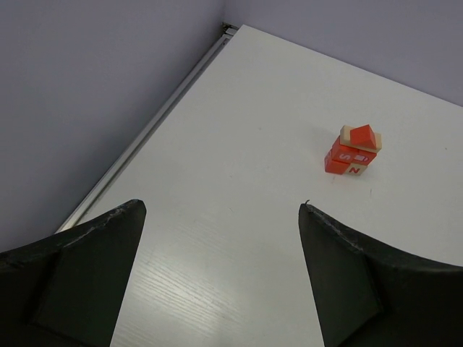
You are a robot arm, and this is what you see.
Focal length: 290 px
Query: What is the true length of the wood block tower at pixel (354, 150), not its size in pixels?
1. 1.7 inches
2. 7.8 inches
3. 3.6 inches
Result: 3.
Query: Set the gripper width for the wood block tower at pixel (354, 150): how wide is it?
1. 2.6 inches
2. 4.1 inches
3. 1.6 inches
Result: 1.
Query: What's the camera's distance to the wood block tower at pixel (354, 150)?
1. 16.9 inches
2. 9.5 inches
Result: 1.
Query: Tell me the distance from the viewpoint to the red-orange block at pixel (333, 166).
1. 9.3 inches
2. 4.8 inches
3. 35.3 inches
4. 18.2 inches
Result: 4.
